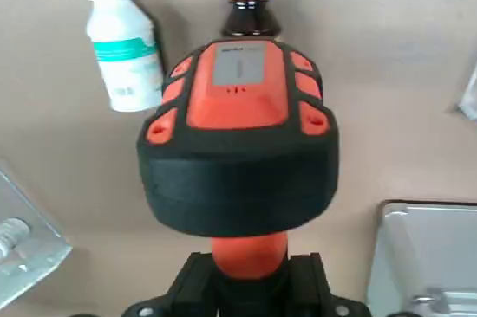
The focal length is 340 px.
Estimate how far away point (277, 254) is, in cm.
11.5
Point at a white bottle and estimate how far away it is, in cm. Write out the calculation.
Position in the image: (119, 27)
Opposite edges: (94, 46), (152, 27)
Span in the image = sqrt((152 - 94)**2 + (46 - 27)**2) = 61 px
True span ~ 4.4 cm
Distance = focal length * true span / span in the image = 340 * 4.4 / 61 = 24.5 cm
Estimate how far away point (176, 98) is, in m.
0.106
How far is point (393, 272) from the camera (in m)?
0.275
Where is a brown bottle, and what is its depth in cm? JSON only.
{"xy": [250, 18], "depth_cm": 22.8}
